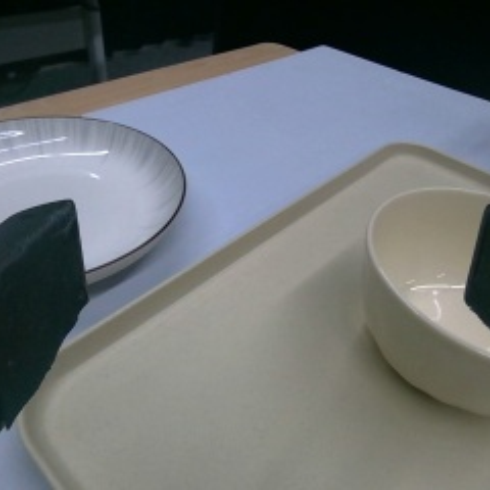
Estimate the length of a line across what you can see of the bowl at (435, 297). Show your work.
True size ≈ 11.4 cm
Opposite edges: (421, 190), (465, 408)
Size in pixels = √((465 - 421)² + (408 - 190)²) = 222 px
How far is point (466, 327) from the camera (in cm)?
25.6
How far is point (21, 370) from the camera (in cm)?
7.0
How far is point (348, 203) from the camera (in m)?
0.340
